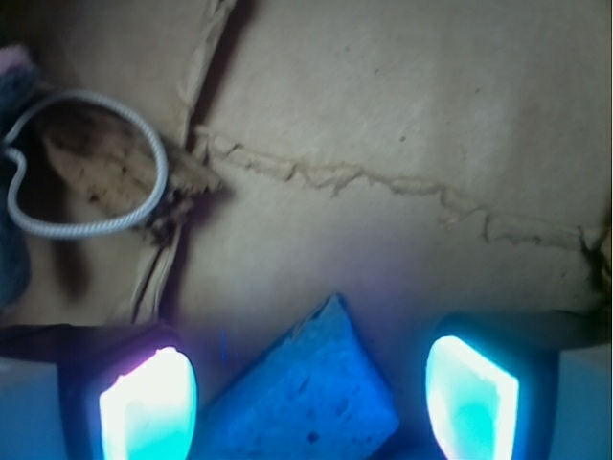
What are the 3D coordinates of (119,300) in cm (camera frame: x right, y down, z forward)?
(-4.6, 1.8, 8.3)

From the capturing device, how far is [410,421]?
81 millimetres

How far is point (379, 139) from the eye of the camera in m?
0.08

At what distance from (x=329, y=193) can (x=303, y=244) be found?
15 millimetres

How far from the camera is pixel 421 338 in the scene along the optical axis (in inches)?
3.09

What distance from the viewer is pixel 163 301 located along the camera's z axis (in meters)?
0.09

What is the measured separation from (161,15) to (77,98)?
0.03m

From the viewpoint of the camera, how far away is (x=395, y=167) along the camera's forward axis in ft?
0.25

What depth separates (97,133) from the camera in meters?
0.07

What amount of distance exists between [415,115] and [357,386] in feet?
0.22

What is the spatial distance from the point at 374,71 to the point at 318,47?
0.01 meters

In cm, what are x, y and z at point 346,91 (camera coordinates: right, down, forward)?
(1.3, -3.5, 7.6)

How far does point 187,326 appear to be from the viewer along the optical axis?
8.8 centimetres

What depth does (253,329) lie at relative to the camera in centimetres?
8.5

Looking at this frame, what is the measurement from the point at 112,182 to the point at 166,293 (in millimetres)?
36

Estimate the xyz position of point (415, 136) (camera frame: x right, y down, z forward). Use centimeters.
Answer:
(2.9, -2.3, 7.4)

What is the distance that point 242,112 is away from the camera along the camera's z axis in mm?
80

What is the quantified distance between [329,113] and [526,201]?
5.1cm
